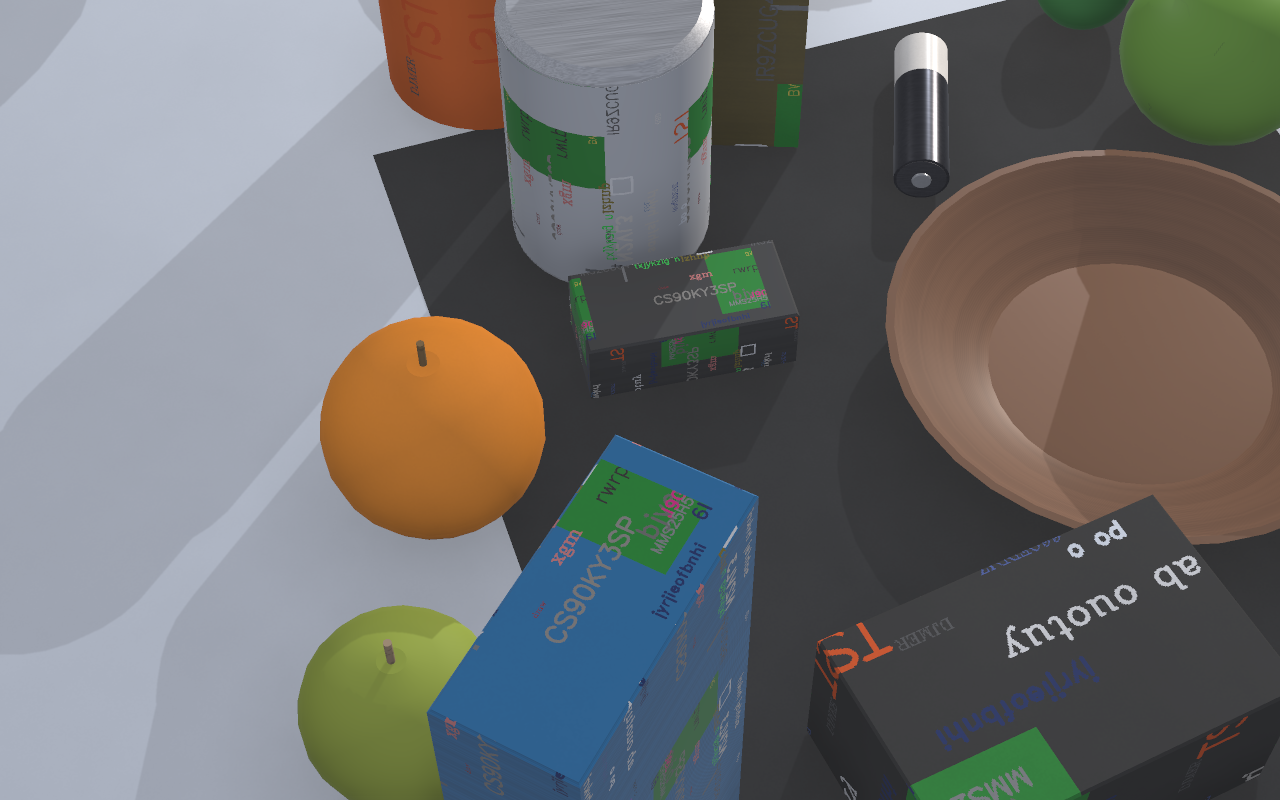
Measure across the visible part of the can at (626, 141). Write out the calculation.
Real size ≈ 7.2 cm
Edge pixels: (505, 141), (710, 141)
Apparent size = 710 - 505 = 205 px
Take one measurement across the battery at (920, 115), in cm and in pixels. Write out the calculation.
Real size ≈ 2.0 cm
Edge pixels: (894, 115), (948, 115)
Apparent size = 948 - 894 = 54 px
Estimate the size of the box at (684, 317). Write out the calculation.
Real size ≈ 7.7 cm
Edge pixels: (575, 338), (792, 298)
Apparent size = sqrt((792 - 575)^2 + (338 - 298)^2) = 221 px
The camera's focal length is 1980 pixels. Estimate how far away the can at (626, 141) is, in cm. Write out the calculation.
Distance = focal length * real size / apparent size = 1980 * 7.2 / 205 = 69.5 cm
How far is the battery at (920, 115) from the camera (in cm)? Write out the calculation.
Distance = focal length * real size / apparent size = 1980 * 2.0 / 54 = 73.3 cm
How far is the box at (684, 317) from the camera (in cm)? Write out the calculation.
Distance = focal length * real size / apparent size = 1980 * 7.7 / 221 = 69.0 cm
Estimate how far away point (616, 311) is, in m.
0.689
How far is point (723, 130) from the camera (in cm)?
76.7
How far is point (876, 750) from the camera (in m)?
0.561
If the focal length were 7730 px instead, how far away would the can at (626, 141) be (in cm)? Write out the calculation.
Distance = focal length * real size / apparent size = 7730 * 7.2 / 205 = 271.5 cm
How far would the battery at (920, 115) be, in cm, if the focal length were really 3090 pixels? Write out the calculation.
Distance = focal length * real size / apparent size = 3090 * 2.0 / 54 = 114.4 cm
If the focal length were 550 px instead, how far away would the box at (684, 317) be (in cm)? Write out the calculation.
Distance = focal length * real size / apparent size = 550 * 7.7 / 221 = 19.2 cm
